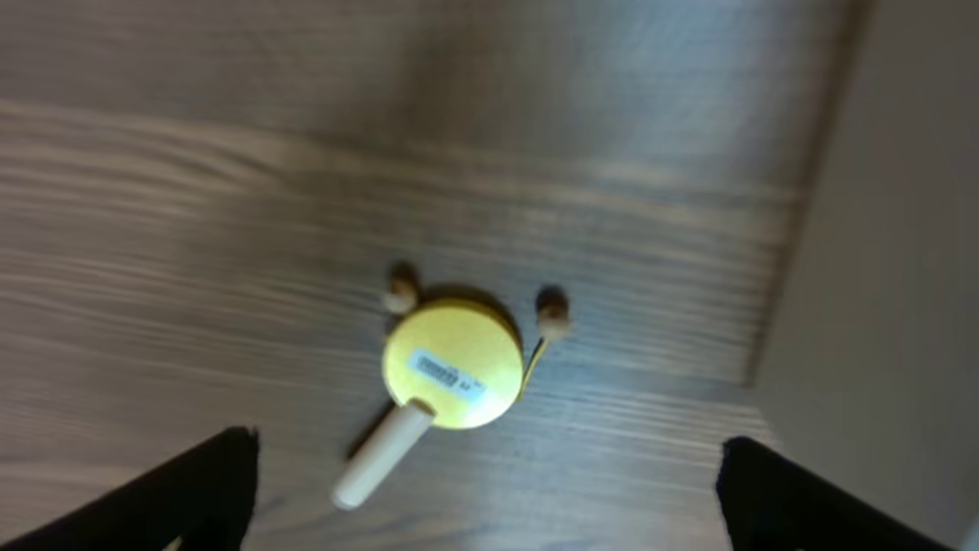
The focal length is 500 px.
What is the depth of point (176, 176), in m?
0.17
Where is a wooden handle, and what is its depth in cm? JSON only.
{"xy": [406, 423], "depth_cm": 18.3}
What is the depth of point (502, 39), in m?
0.14
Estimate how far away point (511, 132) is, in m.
0.15
